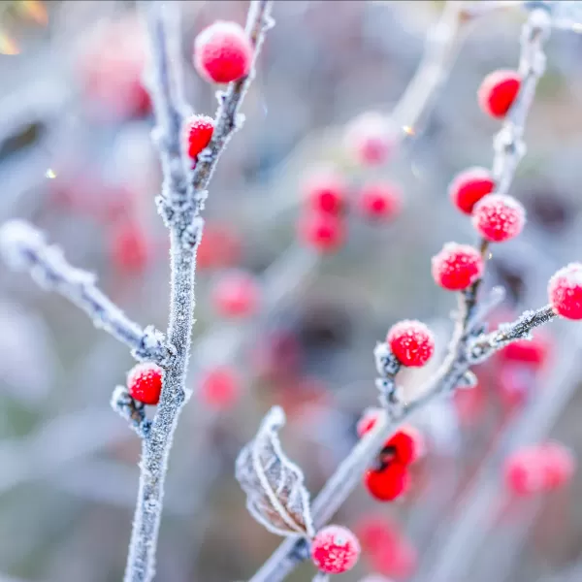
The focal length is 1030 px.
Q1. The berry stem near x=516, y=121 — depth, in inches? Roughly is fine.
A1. Roughly 6 in.

